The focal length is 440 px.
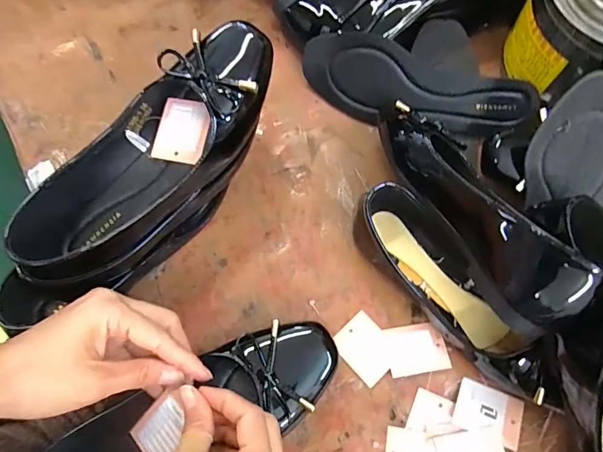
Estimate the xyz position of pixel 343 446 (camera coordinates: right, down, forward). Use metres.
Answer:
(0.033, 0.174, 0.340)

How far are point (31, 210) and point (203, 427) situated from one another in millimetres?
191

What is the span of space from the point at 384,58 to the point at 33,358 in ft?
1.19

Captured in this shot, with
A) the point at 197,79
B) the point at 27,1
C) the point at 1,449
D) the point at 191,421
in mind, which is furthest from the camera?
the point at 27,1

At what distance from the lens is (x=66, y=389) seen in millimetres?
256

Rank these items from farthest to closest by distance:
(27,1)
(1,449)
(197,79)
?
(27,1) > (1,449) > (197,79)

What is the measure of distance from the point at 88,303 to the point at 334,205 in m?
0.22

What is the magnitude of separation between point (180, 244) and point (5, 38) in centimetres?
31.0

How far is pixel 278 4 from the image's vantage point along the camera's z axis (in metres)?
0.43

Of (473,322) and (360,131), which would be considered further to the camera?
(360,131)

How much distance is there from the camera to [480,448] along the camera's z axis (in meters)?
0.33

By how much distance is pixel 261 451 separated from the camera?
0.25 metres

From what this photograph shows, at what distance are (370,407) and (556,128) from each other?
267 millimetres

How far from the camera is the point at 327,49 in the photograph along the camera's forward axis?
0.42m

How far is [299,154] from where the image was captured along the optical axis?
42.8cm

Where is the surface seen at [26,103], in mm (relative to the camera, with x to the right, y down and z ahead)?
(-276, -124, 456)

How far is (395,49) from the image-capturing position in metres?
0.41

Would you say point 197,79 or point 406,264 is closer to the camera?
point 197,79

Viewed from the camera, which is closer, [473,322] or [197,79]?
[197,79]

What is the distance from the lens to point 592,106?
1.026ft

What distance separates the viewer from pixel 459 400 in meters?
0.35

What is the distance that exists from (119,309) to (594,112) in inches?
14.25

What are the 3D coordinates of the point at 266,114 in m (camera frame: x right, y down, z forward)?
(-0.035, -0.114, 0.445)
